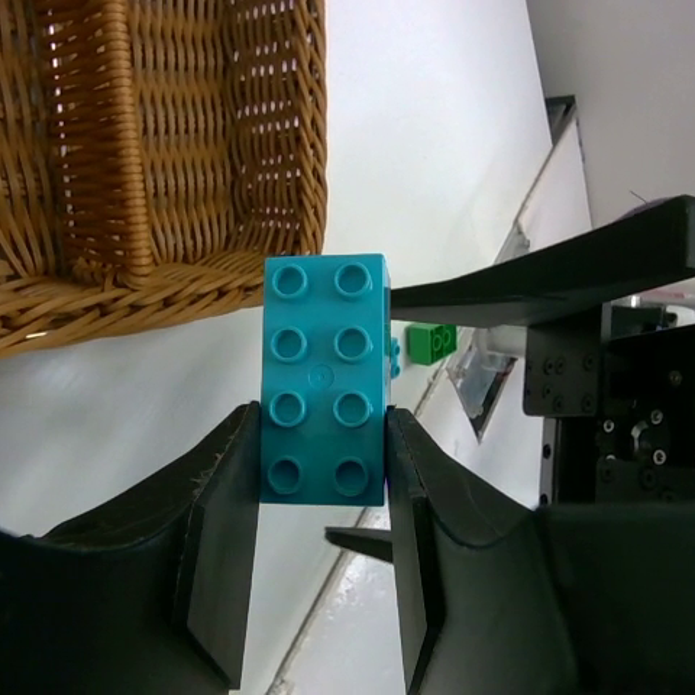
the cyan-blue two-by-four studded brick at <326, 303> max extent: 62 millimetres
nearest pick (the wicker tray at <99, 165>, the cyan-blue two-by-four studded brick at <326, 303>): the cyan-blue two-by-four studded brick
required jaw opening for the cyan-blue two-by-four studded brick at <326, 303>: 32 millimetres
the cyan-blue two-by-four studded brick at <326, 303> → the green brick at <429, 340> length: 329 millimetres
